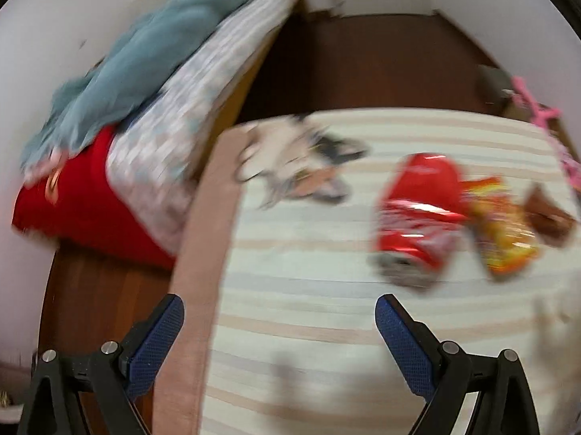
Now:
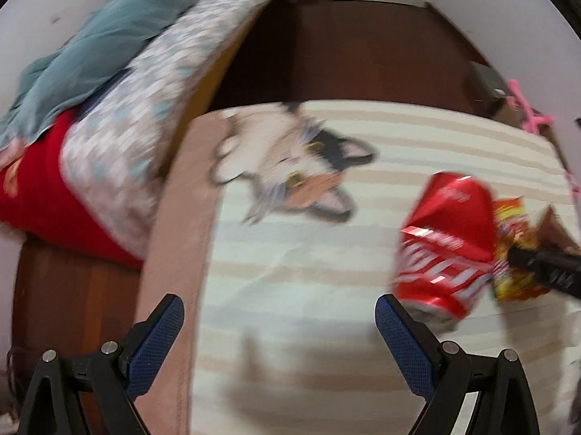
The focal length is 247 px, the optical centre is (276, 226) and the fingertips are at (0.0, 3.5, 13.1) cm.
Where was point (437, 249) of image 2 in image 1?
[409, 213]
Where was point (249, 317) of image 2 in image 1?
[261, 283]
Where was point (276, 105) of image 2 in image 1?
[288, 117]
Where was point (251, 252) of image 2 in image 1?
[265, 230]
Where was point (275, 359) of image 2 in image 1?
[282, 328]
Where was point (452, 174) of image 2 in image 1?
[425, 154]
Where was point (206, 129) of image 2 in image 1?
[232, 140]
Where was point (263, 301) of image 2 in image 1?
[272, 268]
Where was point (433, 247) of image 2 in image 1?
[406, 211]
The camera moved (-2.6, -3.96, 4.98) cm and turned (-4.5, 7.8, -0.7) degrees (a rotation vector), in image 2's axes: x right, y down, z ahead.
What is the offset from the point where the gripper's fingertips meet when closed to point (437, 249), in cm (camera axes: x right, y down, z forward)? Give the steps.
In image 1: (409, 213)
Lens distortion: too large to triangulate
Depth by eye ~ 13.7 cm
Right of the camera ~ 10.6 cm
Down from the camera ~ 1.5 cm
From the fingertips = (right, down, depth) - fingertips = (10.6, 1.5, 13.7) - (0.0, 3.5, 13.1) = (10.6, -2.0, 0.6) cm
Between the fingers? no
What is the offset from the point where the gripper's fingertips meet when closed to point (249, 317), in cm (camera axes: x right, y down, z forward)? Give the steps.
In image 1: (261, 283)
Lens distortion: too large to triangulate
Depth by eye ~ 19.4 cm
Right of the camera ~ -2.2 cm
Down from the camera ~ 7.6 cm
From the fingertips = (right, down, depth) - fingertips = (-2.2, 7.6, 19.4) - (0.0, 3.5, 13.1) = (-2.2, 4.1, 6.3) cm
Between the fingers? no
